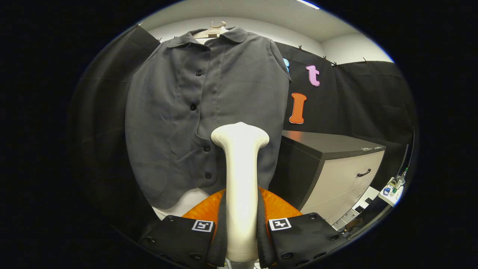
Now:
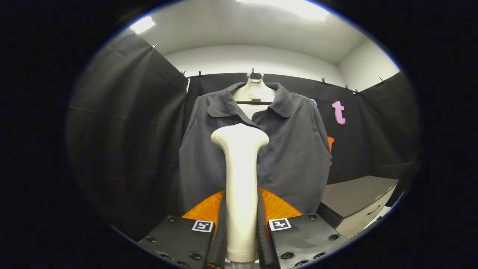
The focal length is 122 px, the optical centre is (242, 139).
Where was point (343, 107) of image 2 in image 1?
[317, 72]
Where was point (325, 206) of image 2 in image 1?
[295, 142]
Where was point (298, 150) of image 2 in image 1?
[248, 67]
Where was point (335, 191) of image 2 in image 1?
[308, 136]
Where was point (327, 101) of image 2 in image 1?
[301, 63]
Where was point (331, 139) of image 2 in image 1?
[303, 97]
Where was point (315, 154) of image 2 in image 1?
[269, 72]
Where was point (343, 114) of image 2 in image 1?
[317, 77]
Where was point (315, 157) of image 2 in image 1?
[269, 75]
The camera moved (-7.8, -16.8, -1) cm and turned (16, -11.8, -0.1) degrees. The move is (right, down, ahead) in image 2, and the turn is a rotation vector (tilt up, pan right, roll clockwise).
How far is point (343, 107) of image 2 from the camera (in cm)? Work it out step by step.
Match in image 1: (317, 72)
Lens distortion: too large to triangulate
Estimated depth ≈ 97.4 cm
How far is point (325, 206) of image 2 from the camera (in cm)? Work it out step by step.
Match in image 1: (295, 142)
Lens distortion: too large to triangulate
Estimated depth ≈ 26.7 cm
